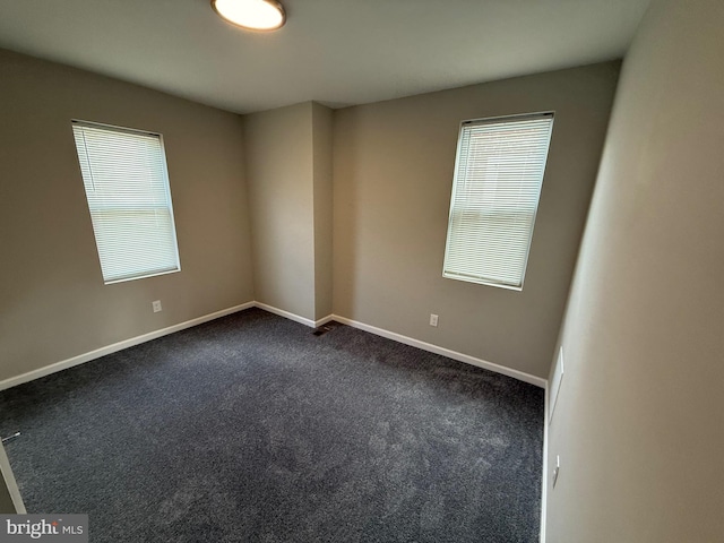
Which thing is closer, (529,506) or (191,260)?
(529,506)

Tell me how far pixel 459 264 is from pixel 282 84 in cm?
216

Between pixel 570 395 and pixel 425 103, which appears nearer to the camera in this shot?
pixel 570 395

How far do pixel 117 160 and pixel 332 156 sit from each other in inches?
76.3

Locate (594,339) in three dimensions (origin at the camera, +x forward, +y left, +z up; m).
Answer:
(1.10, -0.91, -0.27)

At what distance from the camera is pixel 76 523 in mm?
1278

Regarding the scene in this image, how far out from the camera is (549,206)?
2074 millimetres

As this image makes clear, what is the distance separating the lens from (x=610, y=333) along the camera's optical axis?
92cm

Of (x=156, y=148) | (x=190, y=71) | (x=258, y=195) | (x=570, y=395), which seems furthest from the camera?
(x=258, y=195)

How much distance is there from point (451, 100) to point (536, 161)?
2.76ft

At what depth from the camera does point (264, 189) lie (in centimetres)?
331

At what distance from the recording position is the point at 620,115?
145 cm

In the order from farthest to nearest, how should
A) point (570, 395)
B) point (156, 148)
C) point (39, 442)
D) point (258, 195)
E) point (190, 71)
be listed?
1. point (258, 195)
2. point (156, 148)
3. point (190, 71)
4. point (39, 442)
5. point (570, 395)

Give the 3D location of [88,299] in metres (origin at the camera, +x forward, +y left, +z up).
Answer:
(2.44, 2.38, -0.24)

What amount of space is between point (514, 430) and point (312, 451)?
4.40 ft

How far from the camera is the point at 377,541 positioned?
1263 millimetres

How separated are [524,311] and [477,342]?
492 mm

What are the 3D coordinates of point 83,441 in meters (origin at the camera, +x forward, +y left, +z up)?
(1.71, 1.70, -1.04)

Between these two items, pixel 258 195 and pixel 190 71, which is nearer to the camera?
pixel 190 71

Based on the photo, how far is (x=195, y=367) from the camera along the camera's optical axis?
2.48 metres

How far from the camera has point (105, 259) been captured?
2.51 meters

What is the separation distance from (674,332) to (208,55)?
2.63 metres

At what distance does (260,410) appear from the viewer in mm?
2006
